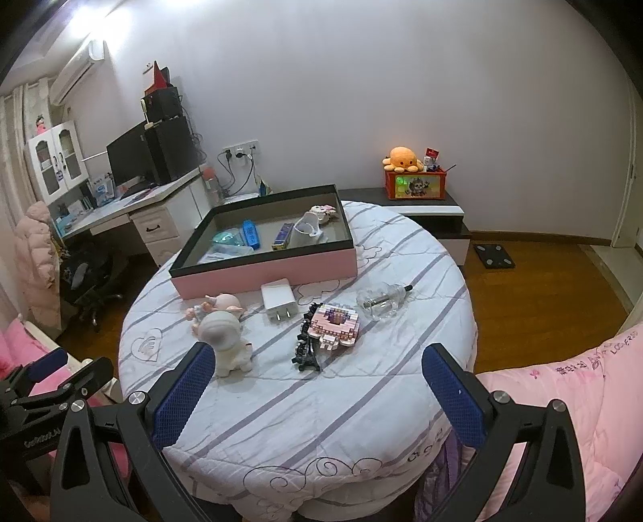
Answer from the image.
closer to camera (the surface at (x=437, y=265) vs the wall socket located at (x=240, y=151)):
surface at (x=437, y=265)
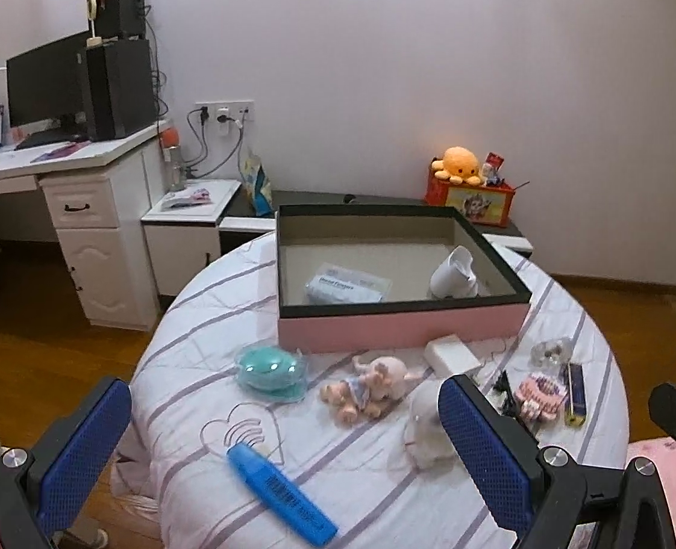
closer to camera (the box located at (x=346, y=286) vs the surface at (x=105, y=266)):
box located at (x=346, y=286)
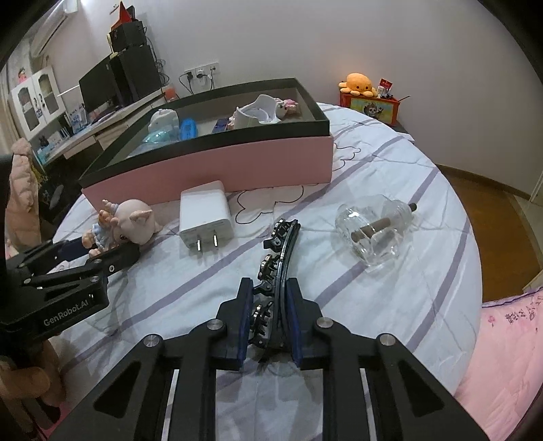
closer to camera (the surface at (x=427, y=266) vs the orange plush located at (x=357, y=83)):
surface at (x=427, y=266)
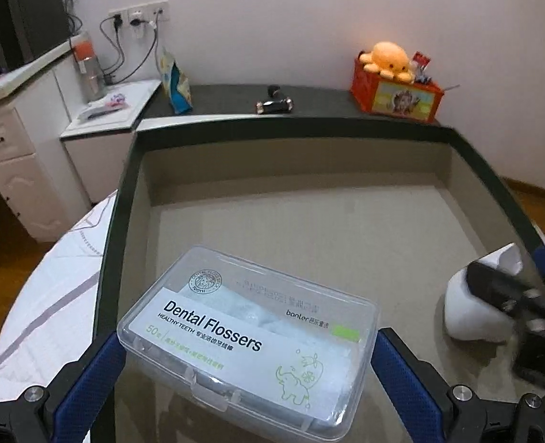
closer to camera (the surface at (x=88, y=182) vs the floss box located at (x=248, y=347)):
floss box located at (x=248, y=347)
